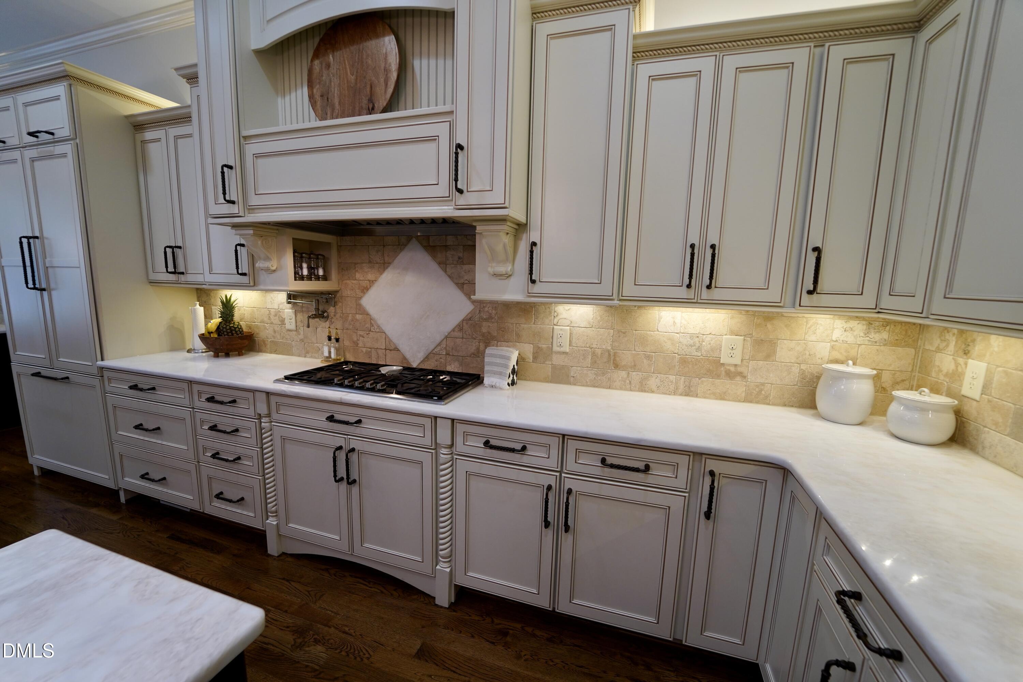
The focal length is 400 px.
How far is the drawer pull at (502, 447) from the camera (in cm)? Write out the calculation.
Opposite edges: (482, 443), (526, 449)
Physical size ≈ 18.2 cm
Size in the image = √((526 - 482)² + (449 - 443)²) = 44 px
Distance = focal length · physical size / size in the image = 400 · 18.2 / 44 = 165.5 cm
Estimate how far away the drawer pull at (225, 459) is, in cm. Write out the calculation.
Opposite edges: (210, 454), (240, 460)
Physical size ≈ 16.2 cm
Size in the image = √((240 - 210)² + (460 - 454)²) = 31 px
Distance = focal length · physical size / size in the image = 400 · 16.2 / 31 = 209.0 cm
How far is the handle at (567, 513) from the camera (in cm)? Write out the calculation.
Opposite edges: (568, 487), (566, 533)
Physical size ≈ 17.7 cm
Size in the image = √((568 - 566)² + (533 - 487)²) = 46 px
Distance = focal length · physical size / size in the image = 400 · 17.7 / 46 = 153.9 cm
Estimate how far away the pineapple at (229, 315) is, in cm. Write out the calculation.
Opposite edges: (229, 294), (229, 336)
Physical size ≈ 26.2 cm
Size in the image = 336 - 294 = 42 px
Distance = focal length · physical size / size in the image = 400 · 26.2 / 42 = 249.5 cm
